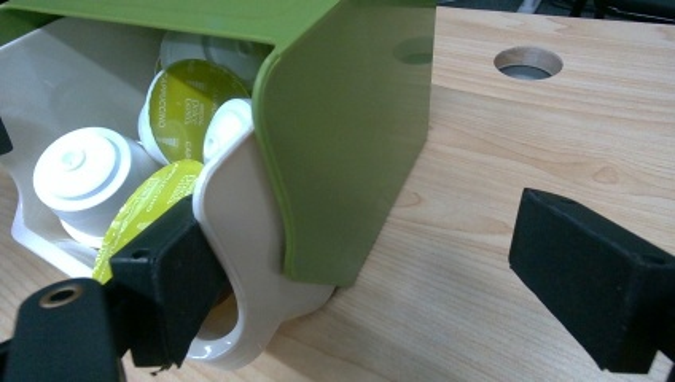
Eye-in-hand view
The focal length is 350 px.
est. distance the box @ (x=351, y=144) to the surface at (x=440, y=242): 9.1 cm
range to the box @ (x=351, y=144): 12.3 cm
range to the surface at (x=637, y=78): 24.6 cm
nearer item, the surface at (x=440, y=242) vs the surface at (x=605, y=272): The surface at (x=605, y=272)
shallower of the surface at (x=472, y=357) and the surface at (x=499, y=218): The surface at (x=472, y=357)
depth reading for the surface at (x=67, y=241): 16.5 cm
